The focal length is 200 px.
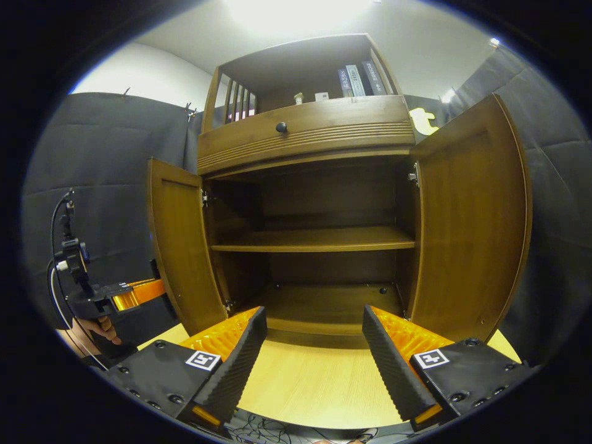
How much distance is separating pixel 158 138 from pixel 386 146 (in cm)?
145.9

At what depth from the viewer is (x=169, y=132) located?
1092 millimetres

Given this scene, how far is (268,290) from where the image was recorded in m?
0.831

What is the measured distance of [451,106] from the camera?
31.82 inches

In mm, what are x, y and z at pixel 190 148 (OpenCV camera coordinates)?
(-724, -557, 1121)

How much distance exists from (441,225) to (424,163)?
0.136 m

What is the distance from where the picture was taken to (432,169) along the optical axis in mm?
266

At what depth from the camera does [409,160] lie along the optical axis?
0.374 meters

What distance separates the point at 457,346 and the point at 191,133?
154.3cm

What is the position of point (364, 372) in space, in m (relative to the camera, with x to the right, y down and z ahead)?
(0.179, 0.478, 0.377)

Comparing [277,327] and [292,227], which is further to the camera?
[292,227]

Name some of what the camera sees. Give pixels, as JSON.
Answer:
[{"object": "pale wooden table", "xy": [312, 388]}, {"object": "open top shelf", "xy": [300, 67]}]

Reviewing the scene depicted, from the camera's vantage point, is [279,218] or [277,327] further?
[279,218]

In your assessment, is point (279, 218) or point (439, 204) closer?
point (439, 204)

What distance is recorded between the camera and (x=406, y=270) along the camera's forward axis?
49.3cm

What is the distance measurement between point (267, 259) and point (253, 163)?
580mm

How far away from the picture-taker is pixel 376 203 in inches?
28.83

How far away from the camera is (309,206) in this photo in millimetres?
821
